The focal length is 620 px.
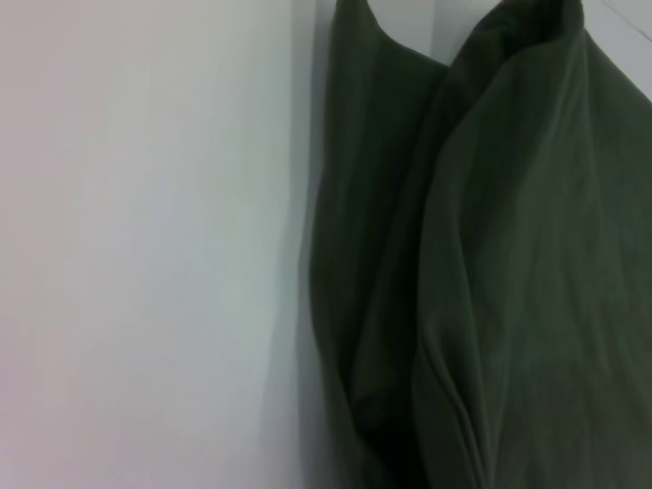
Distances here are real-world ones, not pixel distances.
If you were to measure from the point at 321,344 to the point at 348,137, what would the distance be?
73mm

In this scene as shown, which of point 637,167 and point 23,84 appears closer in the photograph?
point 23,84

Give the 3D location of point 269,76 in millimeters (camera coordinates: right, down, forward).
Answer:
(-17, -57, 207)

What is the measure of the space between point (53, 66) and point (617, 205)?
9.24 inches

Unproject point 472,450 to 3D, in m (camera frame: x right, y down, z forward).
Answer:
(0.044, 0.059, 0.180)

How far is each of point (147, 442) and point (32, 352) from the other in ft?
0.118

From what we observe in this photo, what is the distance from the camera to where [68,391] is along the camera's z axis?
0.150m

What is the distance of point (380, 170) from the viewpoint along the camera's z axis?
22.3 cm

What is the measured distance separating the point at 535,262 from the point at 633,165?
0.088m

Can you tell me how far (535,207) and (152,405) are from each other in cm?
15.0

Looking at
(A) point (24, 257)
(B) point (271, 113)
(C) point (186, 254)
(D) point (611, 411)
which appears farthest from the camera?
(D) point (611, 411)

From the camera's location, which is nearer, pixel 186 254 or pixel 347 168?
pixel 186 254

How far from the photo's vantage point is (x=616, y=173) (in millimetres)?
278

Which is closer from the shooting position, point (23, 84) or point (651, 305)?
point (23, 84)

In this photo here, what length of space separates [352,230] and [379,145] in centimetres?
3.6

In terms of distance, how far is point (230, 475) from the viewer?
0.169 metres

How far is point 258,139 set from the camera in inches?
7.81

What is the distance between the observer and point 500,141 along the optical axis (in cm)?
21.5

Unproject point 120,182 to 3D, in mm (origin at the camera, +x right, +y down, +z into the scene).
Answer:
(-54, -18, 169)

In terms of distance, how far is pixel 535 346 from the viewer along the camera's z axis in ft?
0.771

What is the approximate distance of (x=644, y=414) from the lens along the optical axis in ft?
0.891

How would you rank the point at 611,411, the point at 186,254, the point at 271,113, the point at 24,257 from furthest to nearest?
1. the point at 611,411
2. the point at 271,113
3. the point at 186,254
4. the point at 24,257

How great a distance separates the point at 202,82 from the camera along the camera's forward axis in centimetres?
19.1
